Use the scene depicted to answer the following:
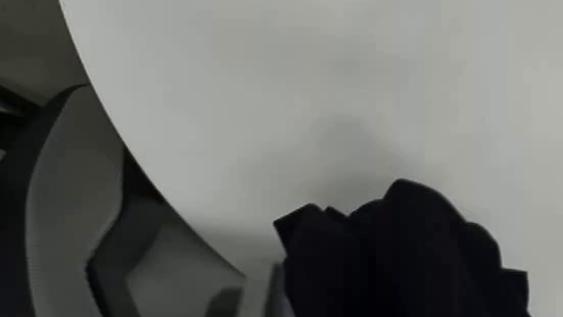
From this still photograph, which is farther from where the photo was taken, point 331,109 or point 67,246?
point 331,109

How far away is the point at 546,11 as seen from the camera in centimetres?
58.5

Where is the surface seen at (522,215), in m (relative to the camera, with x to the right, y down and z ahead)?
(0.215, 0.050, 0.650)

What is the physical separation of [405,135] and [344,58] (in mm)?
83

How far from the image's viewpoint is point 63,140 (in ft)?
2.46

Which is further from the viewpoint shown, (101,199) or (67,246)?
(101,199)

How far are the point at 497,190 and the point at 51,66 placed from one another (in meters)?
0.89

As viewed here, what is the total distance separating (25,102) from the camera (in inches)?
48.30

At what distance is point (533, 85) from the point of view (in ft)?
1.99

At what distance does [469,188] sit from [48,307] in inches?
14.48

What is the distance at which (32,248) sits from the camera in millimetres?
512

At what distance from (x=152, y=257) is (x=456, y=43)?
0.937 ft

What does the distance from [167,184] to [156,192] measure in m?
0.03

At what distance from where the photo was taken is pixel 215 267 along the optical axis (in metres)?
0.62

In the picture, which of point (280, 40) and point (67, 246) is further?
point (280, 40)

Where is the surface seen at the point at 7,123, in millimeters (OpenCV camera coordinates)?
(-340, -42, 977)

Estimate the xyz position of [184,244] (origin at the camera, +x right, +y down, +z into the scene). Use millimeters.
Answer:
(-78, 71, 615)

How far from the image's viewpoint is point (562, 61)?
601 millimetres

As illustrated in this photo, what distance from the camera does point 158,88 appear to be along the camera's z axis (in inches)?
22.65

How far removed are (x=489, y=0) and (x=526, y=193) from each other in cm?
17.5

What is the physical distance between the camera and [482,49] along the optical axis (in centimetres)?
59.1
